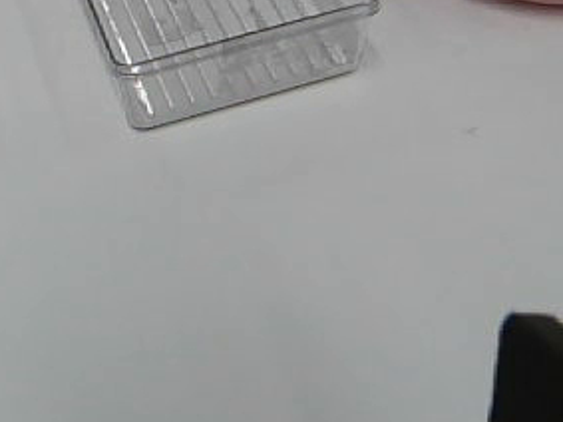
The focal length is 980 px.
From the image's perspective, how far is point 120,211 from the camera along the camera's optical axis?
44.1 centimetres

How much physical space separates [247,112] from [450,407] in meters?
0.17

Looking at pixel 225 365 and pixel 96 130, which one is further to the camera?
pixel 96 130

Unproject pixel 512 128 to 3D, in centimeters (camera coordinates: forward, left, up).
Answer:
(47.9, -10.9, 4.0)

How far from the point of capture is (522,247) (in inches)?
17.21

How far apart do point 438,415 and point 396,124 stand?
149 mm

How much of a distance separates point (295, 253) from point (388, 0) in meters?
0.17

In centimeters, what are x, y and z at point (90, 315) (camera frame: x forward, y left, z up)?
(40.8, 7.9, -4.4)

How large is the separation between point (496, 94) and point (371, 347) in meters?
0.16

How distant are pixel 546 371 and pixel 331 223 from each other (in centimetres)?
33.3

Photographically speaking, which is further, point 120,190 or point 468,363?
point 120,190

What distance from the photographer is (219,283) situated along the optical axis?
0.42 meters

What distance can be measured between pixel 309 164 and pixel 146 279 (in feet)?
0.32

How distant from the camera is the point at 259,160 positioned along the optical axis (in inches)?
18.21

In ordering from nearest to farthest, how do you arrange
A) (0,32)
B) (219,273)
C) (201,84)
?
1. (219,273)
2. (201,84)
3. (0,32)

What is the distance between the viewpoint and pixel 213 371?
39.6 cm

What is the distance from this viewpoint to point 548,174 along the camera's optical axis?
0.46 m

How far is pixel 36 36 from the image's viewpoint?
0.51 m

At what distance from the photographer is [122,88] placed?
0.45 meters

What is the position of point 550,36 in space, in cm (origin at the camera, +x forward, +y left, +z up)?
(51.8, -13.8, 9.0)

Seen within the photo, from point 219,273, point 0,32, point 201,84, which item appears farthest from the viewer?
point 0,32

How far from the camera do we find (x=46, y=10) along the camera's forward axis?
519 mm

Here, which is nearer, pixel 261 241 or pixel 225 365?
pixel 225 365
